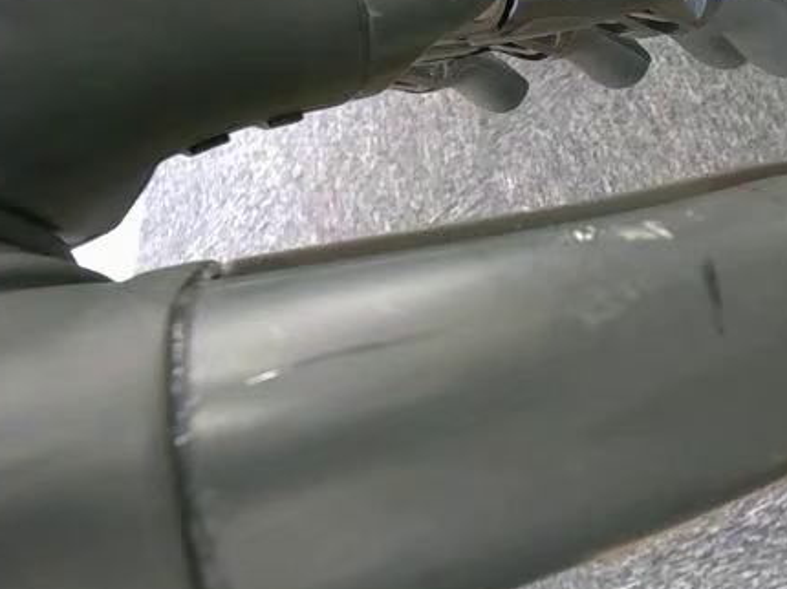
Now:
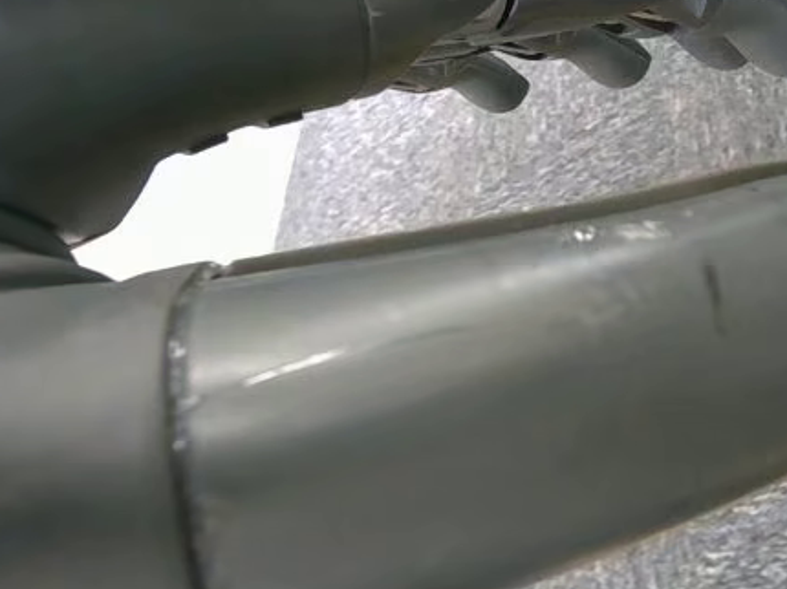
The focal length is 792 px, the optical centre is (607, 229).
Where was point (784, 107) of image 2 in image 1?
[604, 163]
